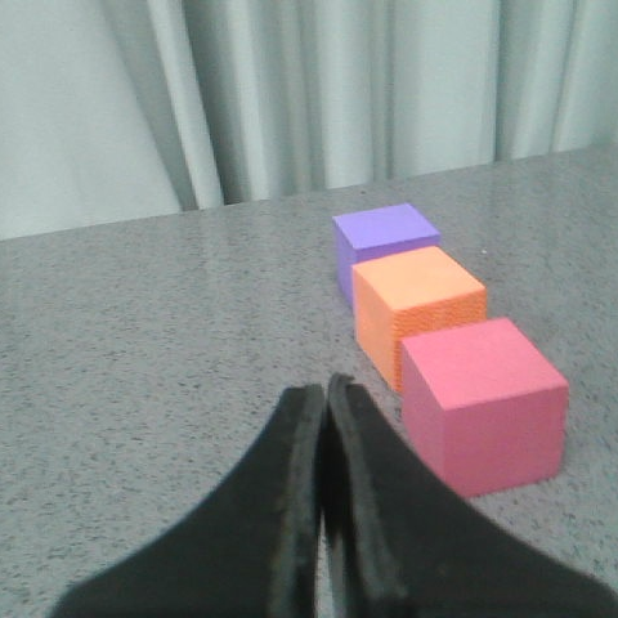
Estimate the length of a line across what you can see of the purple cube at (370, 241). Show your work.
True size ~ 6.9 cm
Opposite edges: (339, 264), (415, 209)
Apparent size = sqrt((415 - 339)**2 + (264 - 209)**2) = 94 px
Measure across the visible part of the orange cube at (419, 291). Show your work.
True size ~ 8.2 cm
Opposite edges: (359, 343), (455, 261)
Apparent size = sqrt((455 - 359)**2 + (343 - 261)**2) = 126 px
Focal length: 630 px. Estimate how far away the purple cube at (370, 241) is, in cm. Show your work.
Distance = focal length * true size / apparent size = 630 * 6.9 / 94 = 46.2 cm
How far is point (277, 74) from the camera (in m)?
0.649
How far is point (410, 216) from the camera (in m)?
0.458
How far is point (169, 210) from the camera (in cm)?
66.9
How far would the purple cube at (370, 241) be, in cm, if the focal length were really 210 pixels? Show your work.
Distance = focal length * true size / apparent size = 210 * 6.9 / 94 = 15.4 cm
